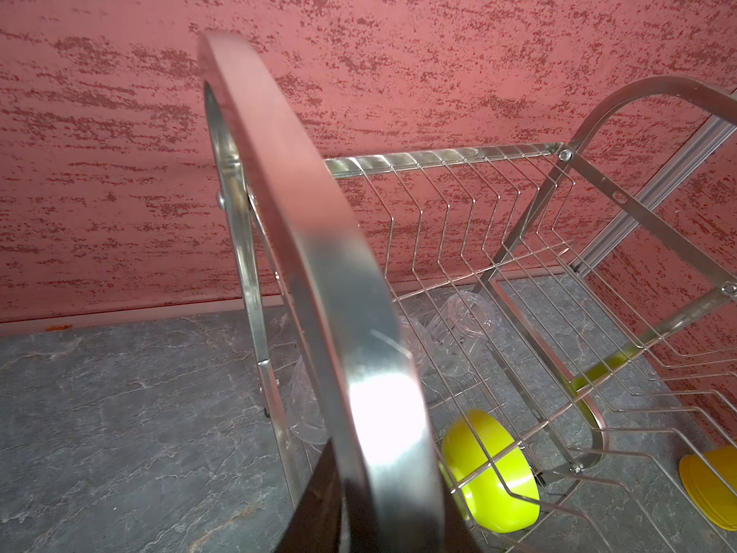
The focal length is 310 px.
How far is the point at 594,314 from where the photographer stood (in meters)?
0.658

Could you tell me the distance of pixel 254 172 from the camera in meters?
0.061

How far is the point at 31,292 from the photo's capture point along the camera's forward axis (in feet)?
1.355

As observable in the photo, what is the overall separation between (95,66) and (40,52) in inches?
1.28

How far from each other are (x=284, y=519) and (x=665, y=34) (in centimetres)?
70.3

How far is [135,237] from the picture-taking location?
1.275 ft

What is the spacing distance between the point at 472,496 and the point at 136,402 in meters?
0.404

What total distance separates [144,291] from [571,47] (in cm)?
63.1

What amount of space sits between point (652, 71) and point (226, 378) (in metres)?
0.697

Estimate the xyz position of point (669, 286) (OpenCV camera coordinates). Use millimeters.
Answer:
(614, 19, 619)

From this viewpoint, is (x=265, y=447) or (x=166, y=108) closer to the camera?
(x=166, y=108)

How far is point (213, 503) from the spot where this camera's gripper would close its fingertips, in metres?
0.359

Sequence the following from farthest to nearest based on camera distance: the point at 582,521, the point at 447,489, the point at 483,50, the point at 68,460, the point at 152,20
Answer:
1. the point at 582,521
2. the point at 68,460
3. the point at 483,50
4. the point at 152,20
5. the point at 447,489

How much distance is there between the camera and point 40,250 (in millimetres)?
370

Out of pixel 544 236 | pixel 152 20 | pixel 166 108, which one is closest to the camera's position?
pixel 152 20

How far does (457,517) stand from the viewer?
2.53 inches

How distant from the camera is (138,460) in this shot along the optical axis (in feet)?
1.179

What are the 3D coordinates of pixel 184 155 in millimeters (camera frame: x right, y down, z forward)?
(-192, -118, 328)

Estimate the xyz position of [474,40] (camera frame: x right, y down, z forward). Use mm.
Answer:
(109, -227, 315)

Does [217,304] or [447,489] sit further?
[217,304]

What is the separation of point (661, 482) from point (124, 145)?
0.816 m

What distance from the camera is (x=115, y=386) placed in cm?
39.9

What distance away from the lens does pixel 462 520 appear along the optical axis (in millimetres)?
64

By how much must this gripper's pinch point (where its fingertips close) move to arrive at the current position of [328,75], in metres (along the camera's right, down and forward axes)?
(-0.040, -0.235, 0.211)

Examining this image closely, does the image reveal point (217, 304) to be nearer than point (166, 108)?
No

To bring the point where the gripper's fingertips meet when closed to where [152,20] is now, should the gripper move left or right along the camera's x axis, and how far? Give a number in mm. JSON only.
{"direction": "left", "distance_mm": 170}

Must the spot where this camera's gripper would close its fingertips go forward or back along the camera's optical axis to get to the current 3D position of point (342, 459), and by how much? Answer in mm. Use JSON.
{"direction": "back", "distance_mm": 43}
